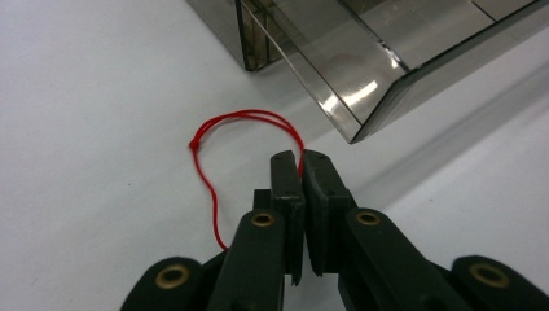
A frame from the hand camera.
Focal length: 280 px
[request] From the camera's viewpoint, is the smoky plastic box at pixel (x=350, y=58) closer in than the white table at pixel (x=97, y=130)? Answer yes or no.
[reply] yes
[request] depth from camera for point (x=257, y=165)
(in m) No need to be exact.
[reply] roughly 0.12 meters
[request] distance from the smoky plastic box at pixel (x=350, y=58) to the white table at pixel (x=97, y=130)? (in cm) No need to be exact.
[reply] roughly 11 centimeters
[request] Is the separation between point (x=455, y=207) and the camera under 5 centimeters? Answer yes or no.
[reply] no
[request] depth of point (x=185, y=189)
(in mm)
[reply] roughly 113 millimeters
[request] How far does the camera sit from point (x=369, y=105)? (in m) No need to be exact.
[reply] roughly 0.07 meters
